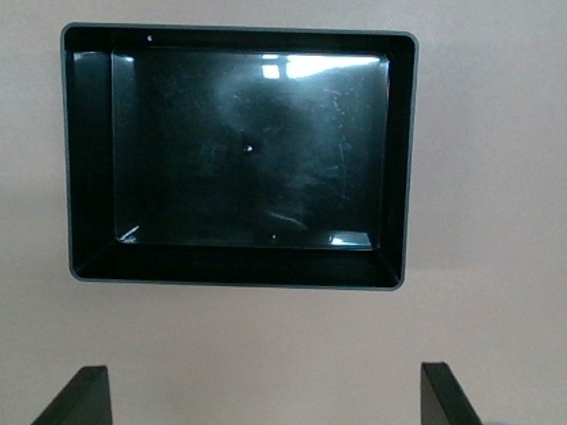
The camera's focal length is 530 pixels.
Question: How far is the surface at (94, 57) away from the surface at (135, 331)?
Answer: 31.9 cm

Question: how far away is the surface at (207, 346) from the camera in this shot
Answer: 64.1 cm

Question: Report the depth value at the surface at (101, 376).
Answer: 14.7 cm

Question: Could you figure out which of the surface at (94, 57) and the surface at (135, 331) is farther away?
Answer: The surface at (135, 331)

Question: Can you see whether the surface at (130, 67) or the surface at (40, 379) is farther from the camera?
Answer: The surface at (40, 379)

Question: How much distance separates the camera from the surface at (190, 177)?
Answer: 59.6 cm

Question: Work out how far the surface at (40, 379) is from the surface at (101, 376).
Answer: 59.1 cm

Question: How far are the surface at (130, 67) and the surface at (190, 177) from each other?
Answer: 13.7 cm

